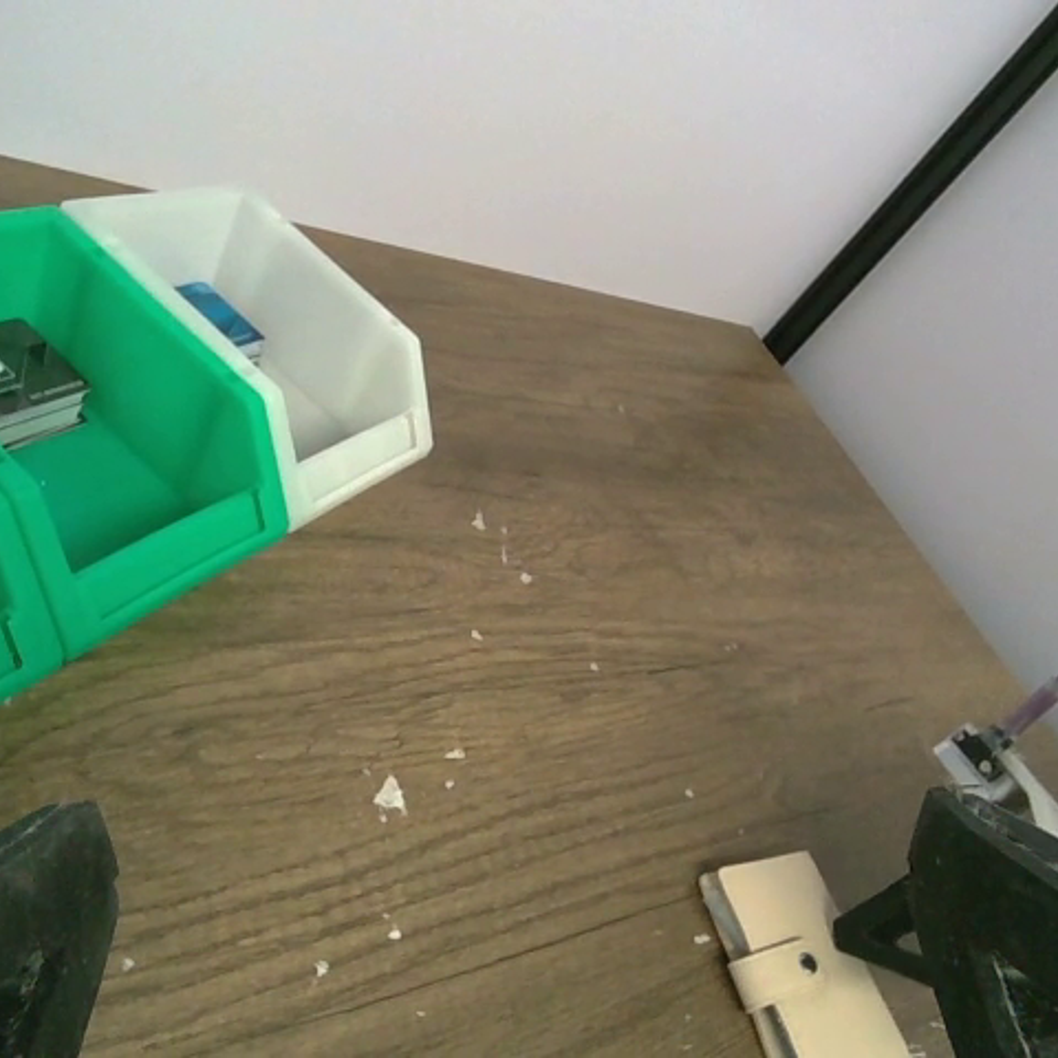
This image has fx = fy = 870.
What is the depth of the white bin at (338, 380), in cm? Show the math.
Physical size: about 18.6 cm
Edges: (183, 192), (384, 477)
Size in the image = sqrt((384 - 183)^2 + (477 - 192)^2) = 349 px
Depth = focal length * physical size / size in the image = 870 * 18.6 / 349 = 46.4 cm
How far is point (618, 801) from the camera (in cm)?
44.1
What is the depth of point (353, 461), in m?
0.450
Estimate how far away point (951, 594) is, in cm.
78.4
